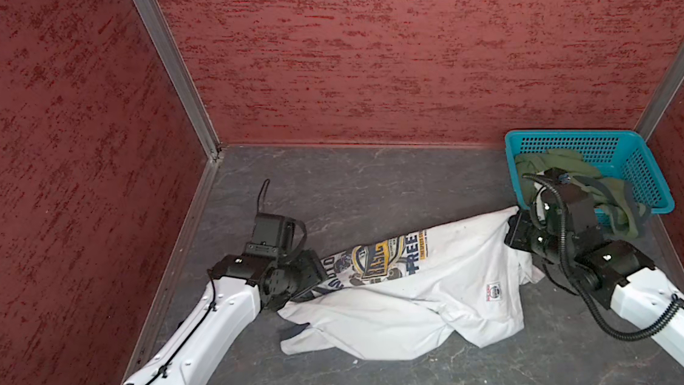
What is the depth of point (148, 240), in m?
0.977
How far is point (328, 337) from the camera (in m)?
0.874
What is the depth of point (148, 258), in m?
0.978
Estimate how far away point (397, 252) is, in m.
0.922
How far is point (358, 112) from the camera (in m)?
1.180
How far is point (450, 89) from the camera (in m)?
1.119
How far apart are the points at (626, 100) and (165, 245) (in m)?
1.214
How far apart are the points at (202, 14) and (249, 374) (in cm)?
76.7
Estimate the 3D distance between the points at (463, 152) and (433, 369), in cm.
60.7
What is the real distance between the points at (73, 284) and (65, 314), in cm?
4.9
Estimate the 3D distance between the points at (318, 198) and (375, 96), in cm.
30.1
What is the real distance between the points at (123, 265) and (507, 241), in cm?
75.2
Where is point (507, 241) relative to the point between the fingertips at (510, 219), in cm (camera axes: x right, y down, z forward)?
-2.8, 3.0, -10.0
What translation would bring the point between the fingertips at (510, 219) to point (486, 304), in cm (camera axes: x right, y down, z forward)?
-4.2, 16.4, 1.4
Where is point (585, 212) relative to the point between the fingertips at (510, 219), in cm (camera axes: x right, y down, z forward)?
4.8, -2.5, -22.7
